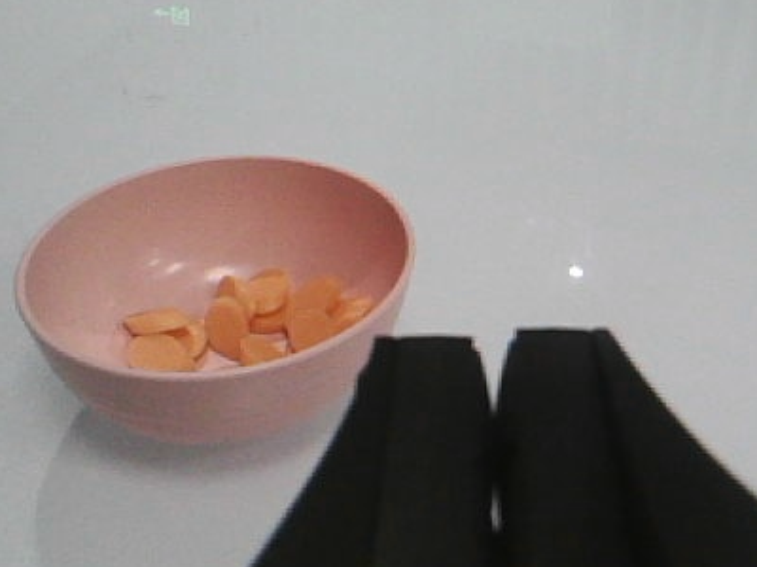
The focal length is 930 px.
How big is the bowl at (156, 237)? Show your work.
True span: about 12.2 cm
Edge pixels: (16, 300), (402, 300)
Apparent span = 402 - 16 = 386 px
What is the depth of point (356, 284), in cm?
37.8
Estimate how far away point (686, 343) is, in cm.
38.9
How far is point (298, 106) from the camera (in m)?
0.565
